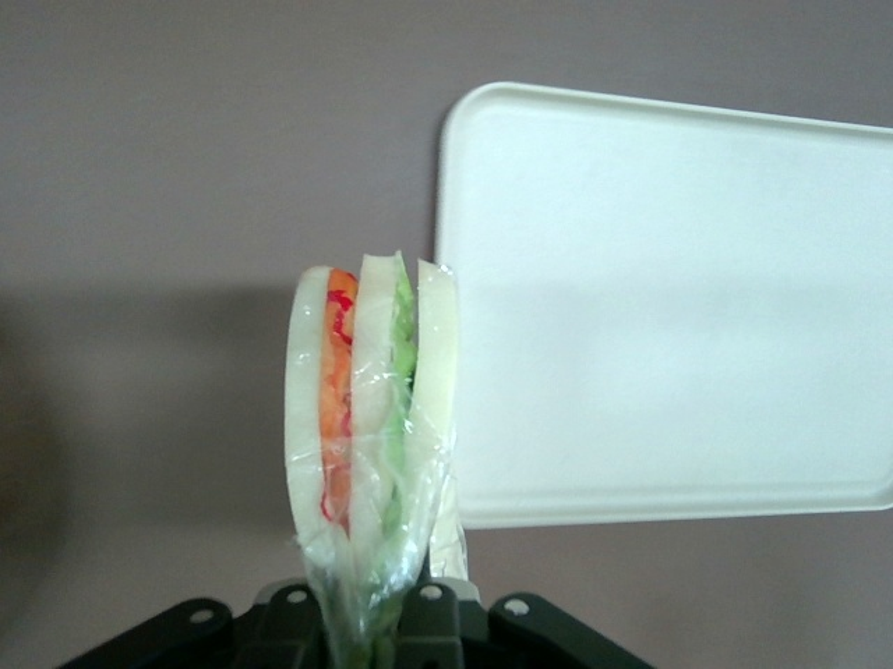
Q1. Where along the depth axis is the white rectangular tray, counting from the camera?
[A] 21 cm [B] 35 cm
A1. [B]

